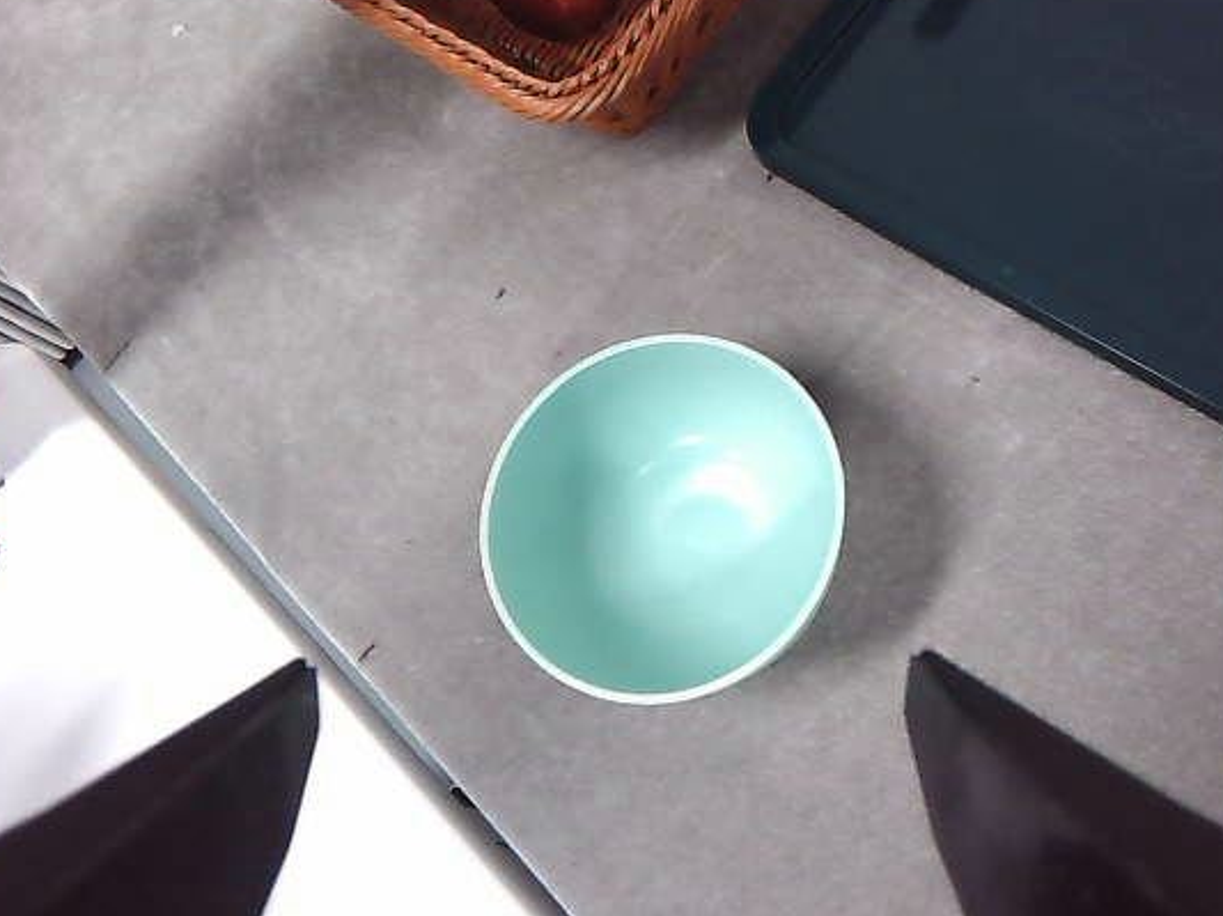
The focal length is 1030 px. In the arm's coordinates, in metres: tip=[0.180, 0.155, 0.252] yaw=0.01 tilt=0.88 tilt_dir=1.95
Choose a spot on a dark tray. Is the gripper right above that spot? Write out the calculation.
Dark tray: at (1100, 145)
Going straight down, the gripper lands at: (904, 833)
Error right in the picture: about 0.091 m
Error up in the picture: about 0.222 m
Picture right, in the arm's axes = (cos(yaw), sin(yaw)) = (cos(0.01), sin(0.01)) = (1.000, 0.010)
Picture up, in the arm's axes = (-sin(yaw), cos(yaw)) = (-0.010, 1.000)
Move = error right * picture right + error up * picture up = 0.091 * (1.000, 0.010) + 0.222 * (-0.010, 1.000) = (0.089, 0.223) m
Target = tip + move = (0.180, 0.155) + (0.089, 0.223) = (0.269, 0.378) m
Length of the move = sqrt(0.089^2 + 0.223^2) = 0.240 m
Lined up (within 0.02 m)? 0.240 >= 0.02, so no
